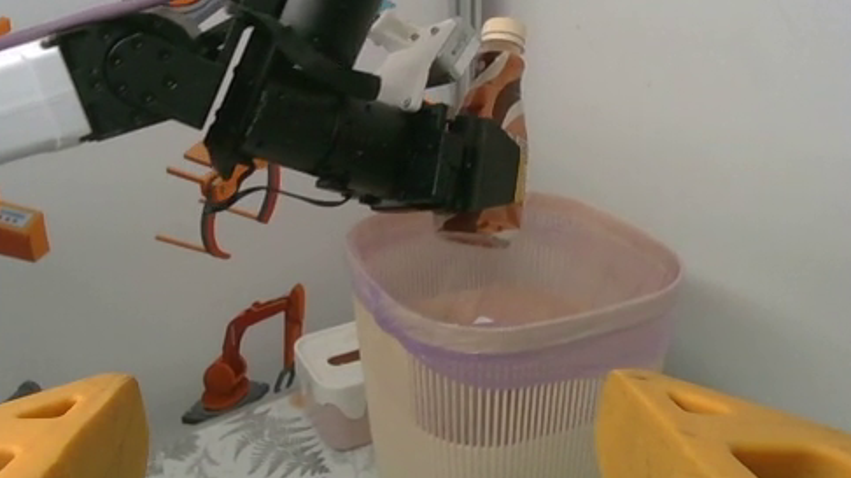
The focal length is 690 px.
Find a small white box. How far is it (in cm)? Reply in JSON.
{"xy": [328, 359], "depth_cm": 81.7}
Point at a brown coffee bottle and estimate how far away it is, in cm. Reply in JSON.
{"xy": [492, 97], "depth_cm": 46.6}
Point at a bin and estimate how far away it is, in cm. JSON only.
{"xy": [492, 345], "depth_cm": 46.2}
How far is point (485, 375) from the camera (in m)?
0.473
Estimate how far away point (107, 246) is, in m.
0.798
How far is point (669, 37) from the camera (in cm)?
77.9
